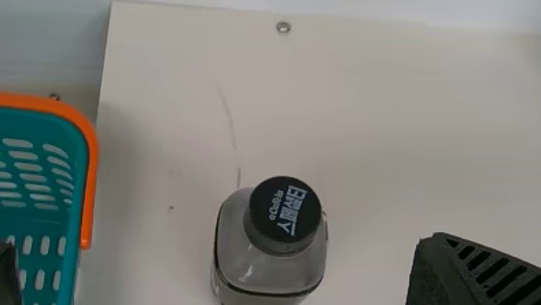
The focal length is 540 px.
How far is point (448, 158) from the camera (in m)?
0.499
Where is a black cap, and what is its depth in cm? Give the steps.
Location: (282, 216)
Opposite edges: (271, 252), (295, 178)
Span in pixels = √((295 − 271)² + (252 − 178)²) = 78 px
Real span ≈ 4.2 cm
Depth = focal length × real span ÷ span in pixels = 540 × 4.2 ÷ 78 = 29.1 cm
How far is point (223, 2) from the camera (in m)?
0.525
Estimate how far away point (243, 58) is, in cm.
51.4
